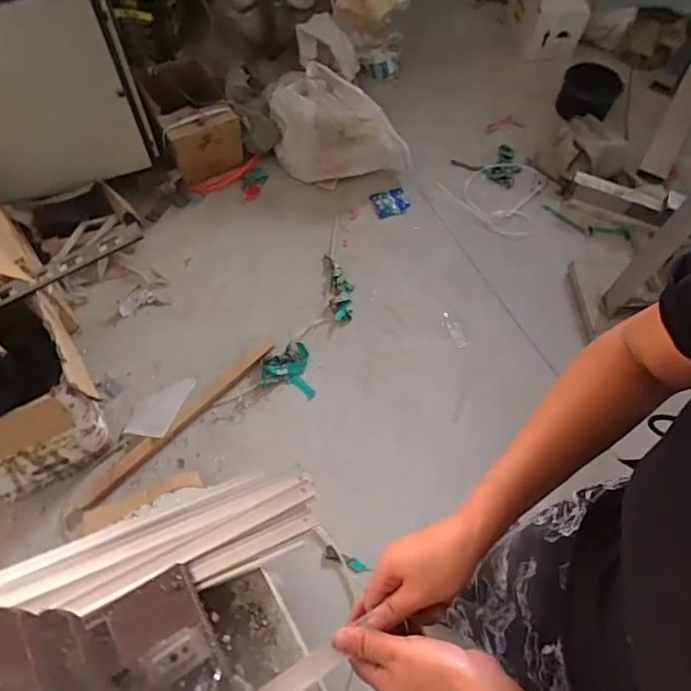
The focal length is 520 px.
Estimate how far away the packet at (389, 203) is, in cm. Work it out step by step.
Edge pixels: (374, 208), (407, 198)
Real span ≈ 12.3 cm
Apparent span = sqrt((407 - 374)^2 + (208 - 198)^2) = 34 px
Depth = focal length * real span / apparent span = 520 * 12.3 / 34 = 188.1 cm
